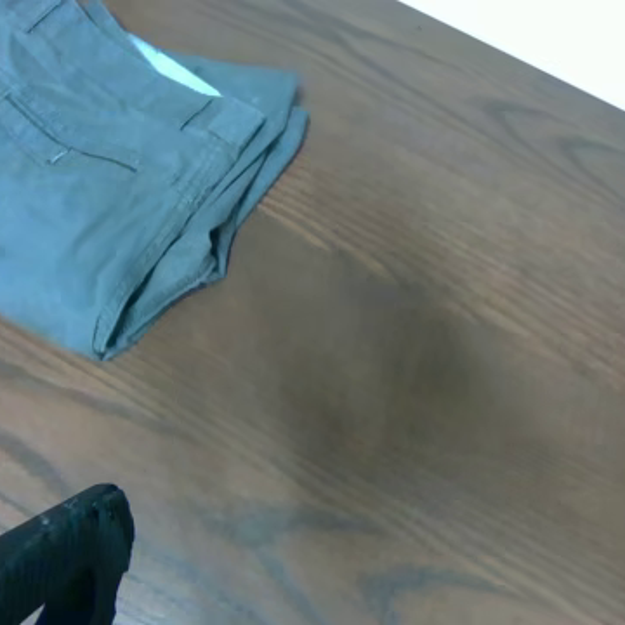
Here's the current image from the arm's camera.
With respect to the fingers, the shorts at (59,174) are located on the left.
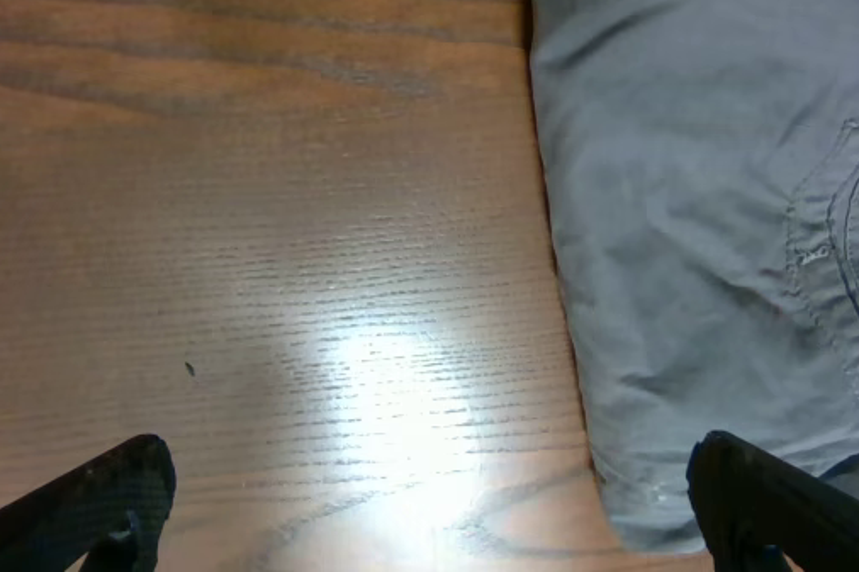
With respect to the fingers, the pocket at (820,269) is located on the right.
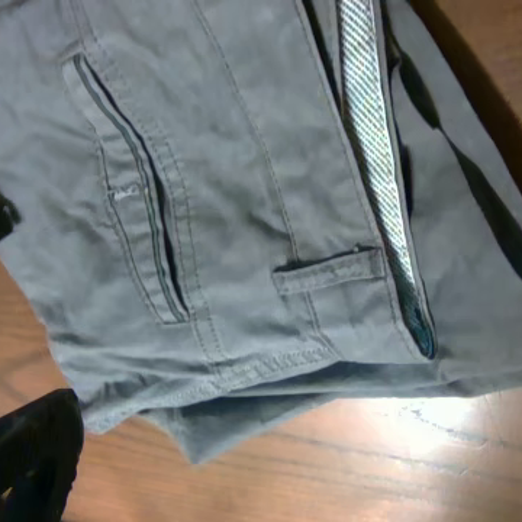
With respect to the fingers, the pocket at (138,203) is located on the left.
